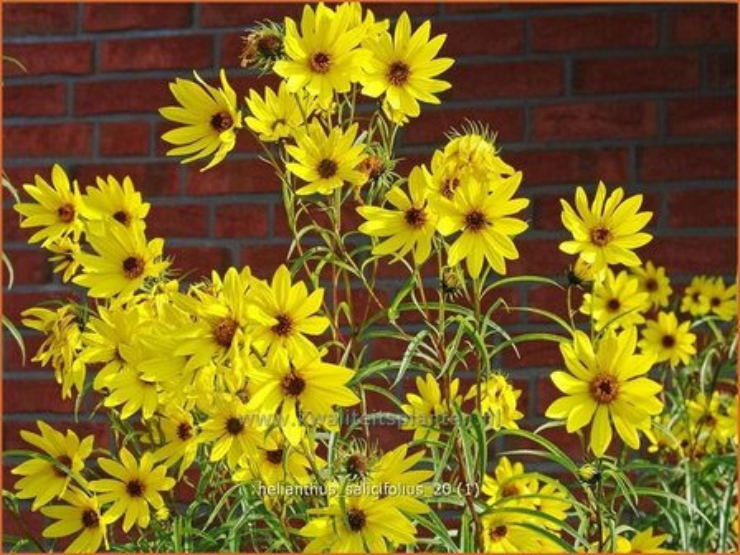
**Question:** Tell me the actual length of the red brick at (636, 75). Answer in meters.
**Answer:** approximately 0.20 m

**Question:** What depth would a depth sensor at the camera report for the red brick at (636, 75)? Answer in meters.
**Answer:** approximately 3.02 m

